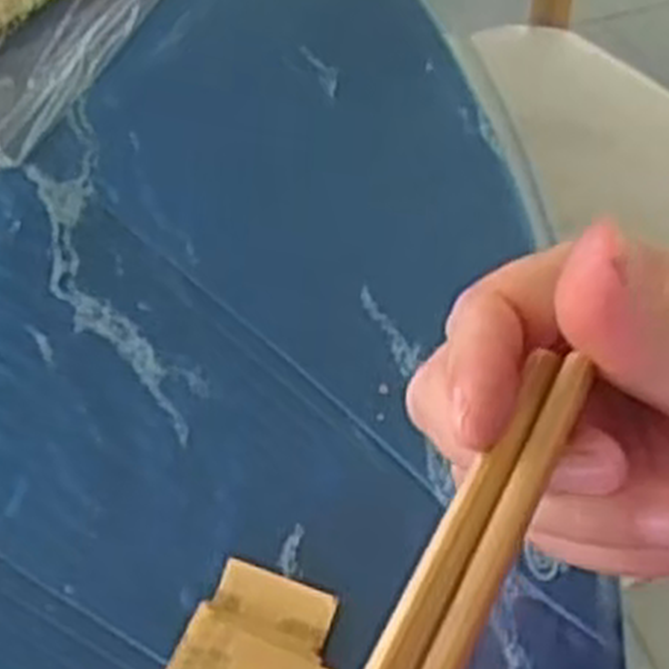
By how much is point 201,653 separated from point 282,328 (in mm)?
113

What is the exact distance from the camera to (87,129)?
1.434ft

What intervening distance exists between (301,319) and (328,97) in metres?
0.109

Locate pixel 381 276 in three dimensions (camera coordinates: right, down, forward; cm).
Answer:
(1.5, -1.9, 39.3)

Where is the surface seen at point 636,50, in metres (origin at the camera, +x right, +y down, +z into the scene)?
(0.424, -0.398, 1.672)

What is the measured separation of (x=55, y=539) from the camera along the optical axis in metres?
0.333

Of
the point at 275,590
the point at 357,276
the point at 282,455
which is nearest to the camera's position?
the point at 275,590

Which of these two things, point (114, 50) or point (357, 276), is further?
point (114, 50)

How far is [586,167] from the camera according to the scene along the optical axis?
87.7 cm

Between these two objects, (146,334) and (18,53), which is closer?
(146,334)

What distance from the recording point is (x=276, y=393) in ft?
1.189

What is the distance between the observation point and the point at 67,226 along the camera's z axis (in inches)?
16.01

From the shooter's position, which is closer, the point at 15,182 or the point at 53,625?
the point at 53,625

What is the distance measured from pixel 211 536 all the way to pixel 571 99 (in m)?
0.665

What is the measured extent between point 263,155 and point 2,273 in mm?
102

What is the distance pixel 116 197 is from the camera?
16.33 inches

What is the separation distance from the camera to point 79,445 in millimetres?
352

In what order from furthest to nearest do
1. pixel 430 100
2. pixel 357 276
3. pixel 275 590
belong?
pixel 430 100, pixel 357 276, pixel 275 590

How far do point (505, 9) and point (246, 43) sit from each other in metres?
1.381

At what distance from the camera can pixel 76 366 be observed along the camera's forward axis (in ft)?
1.213

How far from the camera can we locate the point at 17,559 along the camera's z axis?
12.93 inches

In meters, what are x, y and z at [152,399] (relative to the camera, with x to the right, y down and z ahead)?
(-0.054, 0.019, 0.361)

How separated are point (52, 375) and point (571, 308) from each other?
7.27 inches
